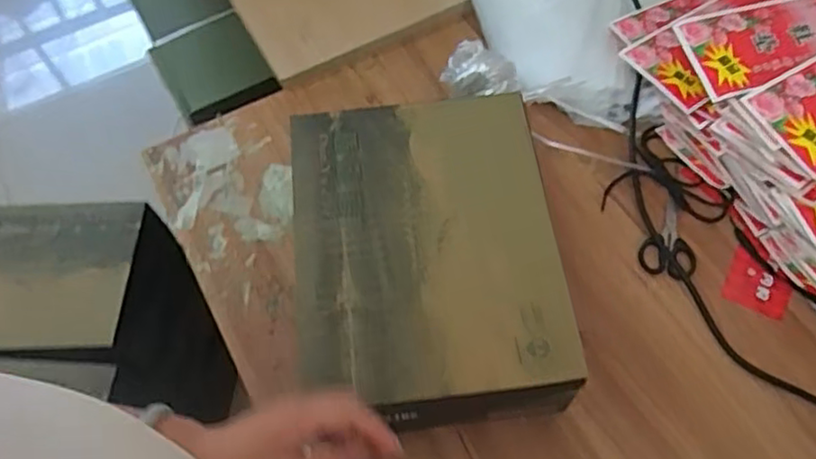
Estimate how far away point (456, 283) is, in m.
0.619
